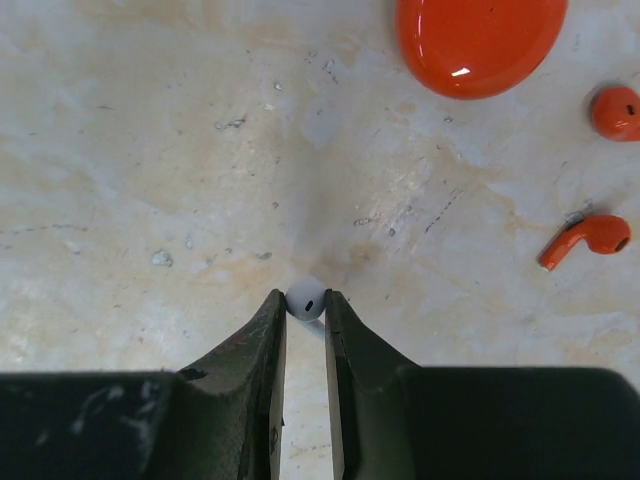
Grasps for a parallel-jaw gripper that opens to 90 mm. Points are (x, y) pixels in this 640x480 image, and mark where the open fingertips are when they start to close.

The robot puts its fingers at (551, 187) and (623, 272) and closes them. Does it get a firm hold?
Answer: Yes

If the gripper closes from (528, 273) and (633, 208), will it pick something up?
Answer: Yes

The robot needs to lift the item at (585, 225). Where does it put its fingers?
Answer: [[559, 178], [612, 282]]

